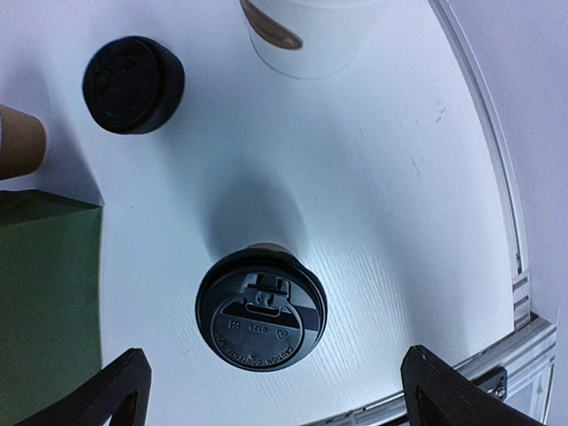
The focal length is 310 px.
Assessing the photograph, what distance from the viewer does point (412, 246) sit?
27.9 cm

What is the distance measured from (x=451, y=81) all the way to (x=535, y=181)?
0.146 m

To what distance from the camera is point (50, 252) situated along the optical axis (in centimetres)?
19.6

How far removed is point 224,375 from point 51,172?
0.969 ft

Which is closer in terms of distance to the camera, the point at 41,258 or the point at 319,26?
the point at 319,26

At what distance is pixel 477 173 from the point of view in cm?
26.8

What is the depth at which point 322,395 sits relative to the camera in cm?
30.3

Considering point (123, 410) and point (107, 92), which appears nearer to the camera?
point (123, 410)

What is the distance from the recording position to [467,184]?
27.0 centimetres

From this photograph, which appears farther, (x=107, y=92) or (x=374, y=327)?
(x=374, y=327)

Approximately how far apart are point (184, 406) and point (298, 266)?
269mm

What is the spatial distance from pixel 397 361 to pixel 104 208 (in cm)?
35.5

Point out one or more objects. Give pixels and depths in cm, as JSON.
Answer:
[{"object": "takeout coffee", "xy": [260, 309], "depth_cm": 18.4}]

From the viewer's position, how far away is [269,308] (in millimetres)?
183

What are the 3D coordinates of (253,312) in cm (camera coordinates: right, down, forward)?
(-1.5, 6.2, 18.4)

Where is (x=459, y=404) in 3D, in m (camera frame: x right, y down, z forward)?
(0.046, 0.048, 0.057)

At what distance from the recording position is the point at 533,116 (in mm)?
222

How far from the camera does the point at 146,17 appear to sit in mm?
249
